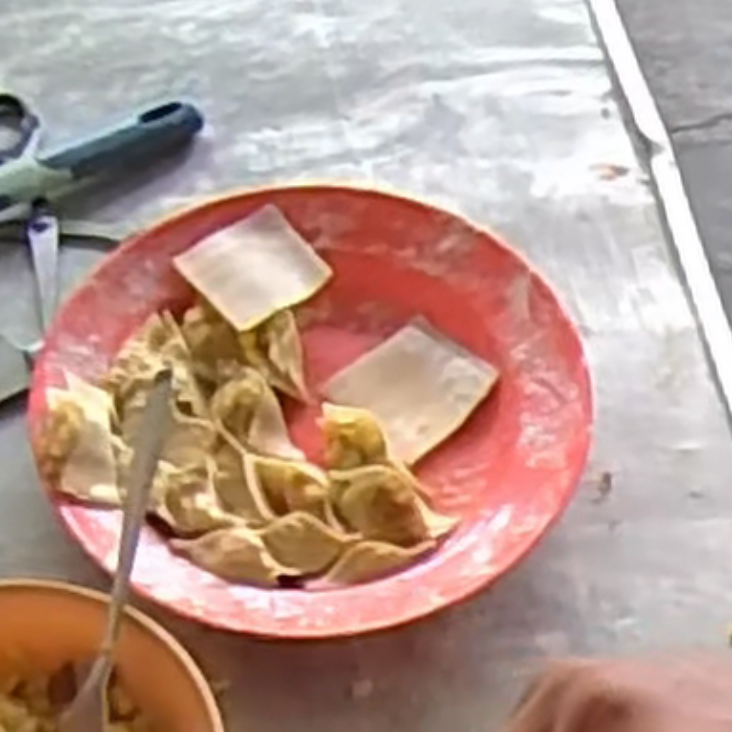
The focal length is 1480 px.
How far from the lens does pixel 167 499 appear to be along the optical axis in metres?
0.55

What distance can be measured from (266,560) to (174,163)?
0.22 meters

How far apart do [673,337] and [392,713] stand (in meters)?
0.21

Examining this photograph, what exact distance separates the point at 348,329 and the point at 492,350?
0.06 meters

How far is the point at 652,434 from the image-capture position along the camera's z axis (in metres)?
0.60

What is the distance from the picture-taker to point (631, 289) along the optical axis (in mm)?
649

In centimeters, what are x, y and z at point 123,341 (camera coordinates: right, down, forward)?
(-10.0, -1.0, 60.3)

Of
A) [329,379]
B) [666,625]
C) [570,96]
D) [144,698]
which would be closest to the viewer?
[144,698]

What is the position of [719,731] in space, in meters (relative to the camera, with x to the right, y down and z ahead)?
(0.070, 0.072, 0.295)

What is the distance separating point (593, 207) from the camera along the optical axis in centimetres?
67.3

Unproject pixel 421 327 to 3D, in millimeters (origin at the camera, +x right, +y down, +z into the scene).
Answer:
(23, -16, 619)

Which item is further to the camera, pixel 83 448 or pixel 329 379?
pixel 329 379

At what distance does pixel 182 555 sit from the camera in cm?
54.1

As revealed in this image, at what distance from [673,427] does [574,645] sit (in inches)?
4.31

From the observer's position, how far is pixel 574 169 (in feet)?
2.26

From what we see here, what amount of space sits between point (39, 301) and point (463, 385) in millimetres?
190

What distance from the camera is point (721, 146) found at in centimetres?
166.8

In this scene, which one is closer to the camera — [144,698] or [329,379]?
[144,698]

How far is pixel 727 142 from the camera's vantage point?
1.67 m

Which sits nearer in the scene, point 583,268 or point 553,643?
point 553,643

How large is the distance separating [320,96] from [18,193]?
0.15m

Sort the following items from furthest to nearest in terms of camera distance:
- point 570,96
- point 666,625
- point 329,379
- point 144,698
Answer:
point 570,96 → point 329,379 → point 666,625 → point 144,698

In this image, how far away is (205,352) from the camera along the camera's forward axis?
1.964 ft
